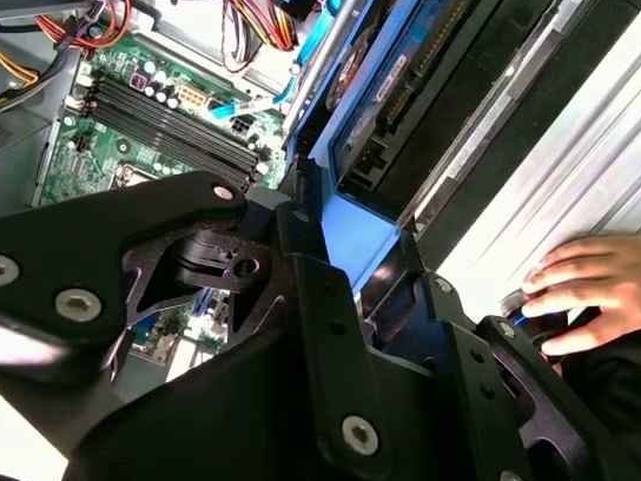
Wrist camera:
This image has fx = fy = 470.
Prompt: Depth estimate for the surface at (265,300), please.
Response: ~0.101 meters

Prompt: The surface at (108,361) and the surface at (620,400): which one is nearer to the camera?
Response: The surface at (108,361)

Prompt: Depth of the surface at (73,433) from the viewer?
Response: ~0.061 meters

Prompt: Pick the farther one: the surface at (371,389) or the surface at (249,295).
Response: The surface at (249,295)

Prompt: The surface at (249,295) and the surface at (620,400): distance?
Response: ~0.671 meters

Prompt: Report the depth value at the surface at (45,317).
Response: ~0.061 meters

